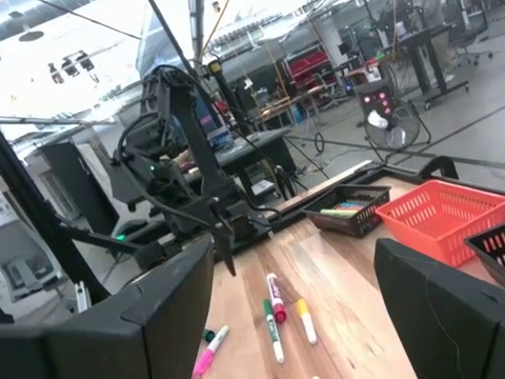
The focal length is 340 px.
<question>How far does the arm still need to advance before the fingertips are even with the pink marker at (x=204, y=361)?</question>
<answer>0.261 m.</answer>
<question>Could you work out how far sideways the hand has to go to line up with the pink marker at (x=204, y=361)?</question>
<answer>Left: 0.089 m.</answer>
